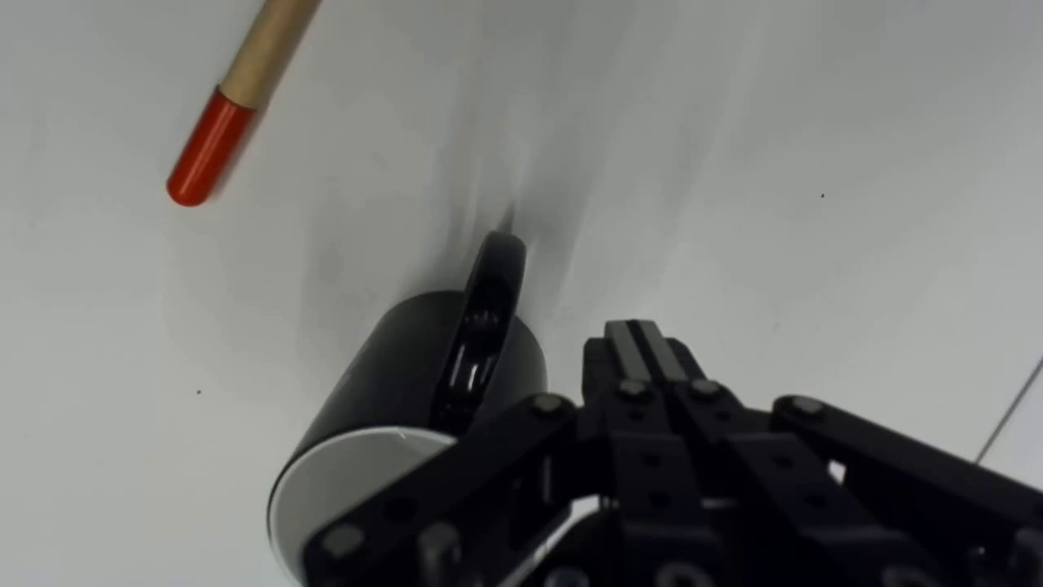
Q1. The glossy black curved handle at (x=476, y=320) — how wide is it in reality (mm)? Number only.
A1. 15

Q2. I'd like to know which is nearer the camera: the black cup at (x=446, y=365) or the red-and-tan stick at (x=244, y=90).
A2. black cup

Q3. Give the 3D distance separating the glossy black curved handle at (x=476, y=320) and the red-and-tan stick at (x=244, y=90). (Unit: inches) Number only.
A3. 4.9

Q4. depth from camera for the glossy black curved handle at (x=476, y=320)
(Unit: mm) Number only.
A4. 174

